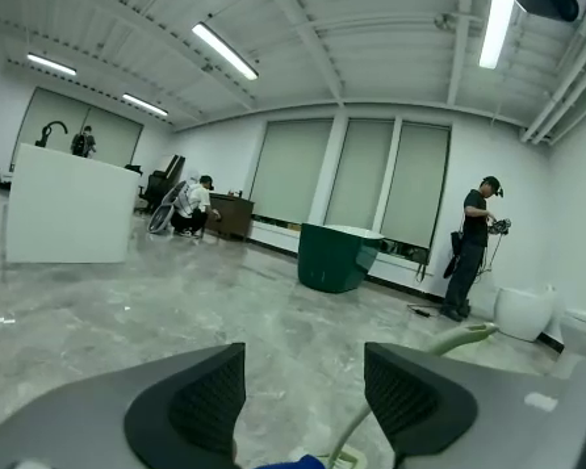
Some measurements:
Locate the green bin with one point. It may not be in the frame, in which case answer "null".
(335, 256)
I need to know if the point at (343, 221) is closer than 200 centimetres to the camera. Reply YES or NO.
NO
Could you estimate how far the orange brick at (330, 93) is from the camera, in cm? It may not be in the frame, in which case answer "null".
null
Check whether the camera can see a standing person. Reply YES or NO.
YES
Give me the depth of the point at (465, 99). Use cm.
208
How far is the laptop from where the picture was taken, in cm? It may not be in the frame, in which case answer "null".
null
